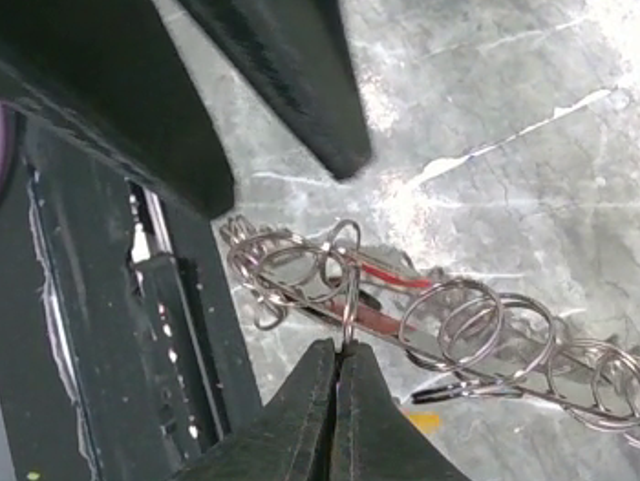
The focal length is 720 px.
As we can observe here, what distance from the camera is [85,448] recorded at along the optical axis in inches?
14.42

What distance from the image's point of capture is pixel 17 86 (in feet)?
0.36

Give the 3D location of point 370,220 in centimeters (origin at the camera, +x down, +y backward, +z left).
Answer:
(-0.9, -32.0, -2.3)

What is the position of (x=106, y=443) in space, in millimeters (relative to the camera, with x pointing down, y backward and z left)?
(102, -363, 107)

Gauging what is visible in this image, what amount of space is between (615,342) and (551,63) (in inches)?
4.60

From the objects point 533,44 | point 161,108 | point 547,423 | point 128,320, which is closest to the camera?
point 161,108

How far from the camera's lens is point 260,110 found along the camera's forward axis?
355 millimetres

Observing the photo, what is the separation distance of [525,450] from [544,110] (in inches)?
5.40

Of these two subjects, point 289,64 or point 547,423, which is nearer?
point 289,64

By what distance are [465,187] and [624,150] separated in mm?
65

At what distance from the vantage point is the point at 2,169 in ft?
1.36

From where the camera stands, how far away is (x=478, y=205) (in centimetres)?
29.8

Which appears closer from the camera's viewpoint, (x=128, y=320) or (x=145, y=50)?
(x=145, y=50)

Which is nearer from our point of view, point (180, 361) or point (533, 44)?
point (533, 44)

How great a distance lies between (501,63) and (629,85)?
0.175ft

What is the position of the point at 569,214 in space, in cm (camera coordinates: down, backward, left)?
(-1.0, -28.0, -9.9)

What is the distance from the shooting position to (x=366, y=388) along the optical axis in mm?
112

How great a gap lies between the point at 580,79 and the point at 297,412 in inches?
9.13

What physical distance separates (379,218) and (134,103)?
20.2cm

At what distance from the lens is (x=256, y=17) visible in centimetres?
10.0

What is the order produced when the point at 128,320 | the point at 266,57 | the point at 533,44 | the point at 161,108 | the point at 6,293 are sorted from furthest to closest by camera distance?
the point at 6,293, the point at 128,320, the point at 533,44, the point at 161,108, the point at 266,57

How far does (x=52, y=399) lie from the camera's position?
0.38m

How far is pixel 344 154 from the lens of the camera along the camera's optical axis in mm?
121
